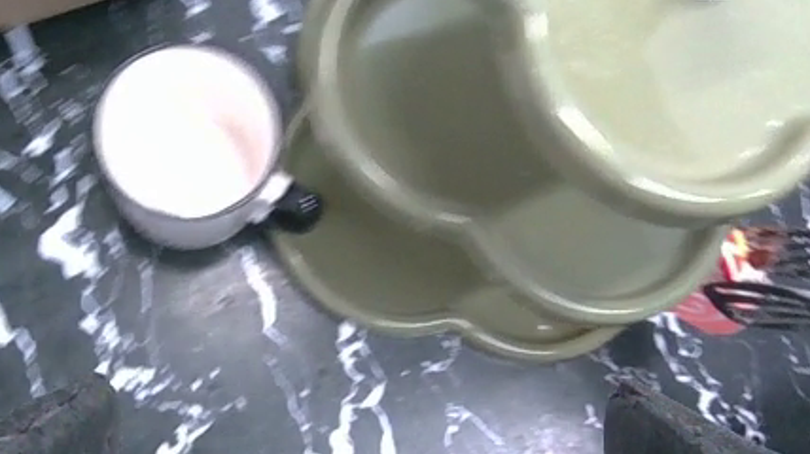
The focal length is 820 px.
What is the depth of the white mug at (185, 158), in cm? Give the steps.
Physical size ≈ 8.6 cm
Endpoints: (113, 191), (279, 117)
Size in the image = √((279 - 113)² + (191 - 117)²) = 182 px
Depth = focal length × physical size / size in the image = 820 × 8.6 / 182 = 38.7 cm
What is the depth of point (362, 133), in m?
0.360
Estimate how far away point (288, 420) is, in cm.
47.8
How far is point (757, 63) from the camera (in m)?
0.282
